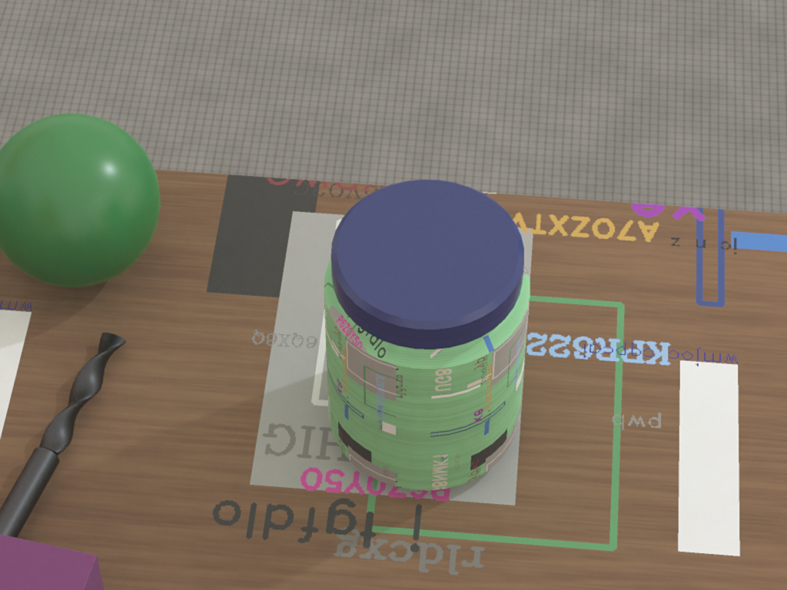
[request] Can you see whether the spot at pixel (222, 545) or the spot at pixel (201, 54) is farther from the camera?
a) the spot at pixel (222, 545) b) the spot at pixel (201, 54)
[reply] b) the spot at pixel (201, 54)
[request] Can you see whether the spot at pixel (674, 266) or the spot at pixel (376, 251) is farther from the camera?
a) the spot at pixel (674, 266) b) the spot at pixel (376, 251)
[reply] a) the spot at pixel (674, 266)
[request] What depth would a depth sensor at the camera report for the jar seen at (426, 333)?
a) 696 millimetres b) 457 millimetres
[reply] a) 696 millimetres
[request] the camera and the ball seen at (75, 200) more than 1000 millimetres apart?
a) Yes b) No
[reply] b) No
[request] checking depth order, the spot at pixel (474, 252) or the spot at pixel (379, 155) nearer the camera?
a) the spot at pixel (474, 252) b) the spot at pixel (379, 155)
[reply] a) the spot at pixel (474, 252)
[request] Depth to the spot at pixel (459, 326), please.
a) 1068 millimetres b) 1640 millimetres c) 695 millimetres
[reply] c) 695 millimetres
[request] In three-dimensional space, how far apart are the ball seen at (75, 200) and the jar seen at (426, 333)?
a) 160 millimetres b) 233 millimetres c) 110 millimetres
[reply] a) 160 millimetres
